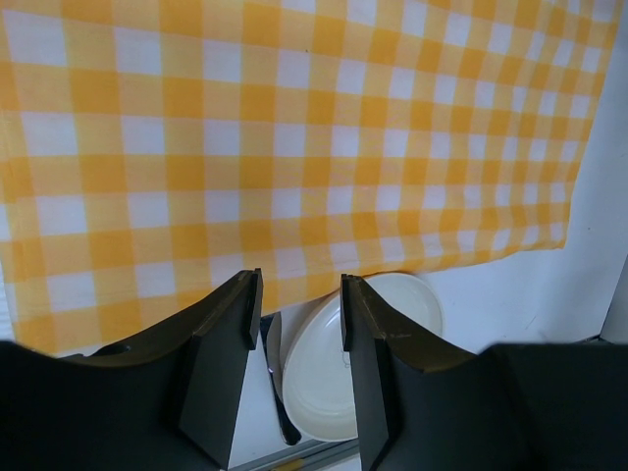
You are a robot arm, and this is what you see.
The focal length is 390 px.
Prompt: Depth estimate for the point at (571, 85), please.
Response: Around 42.8 cm.

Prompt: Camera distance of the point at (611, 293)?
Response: Around 66.1 cm.

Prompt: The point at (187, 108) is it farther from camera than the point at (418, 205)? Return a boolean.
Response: False

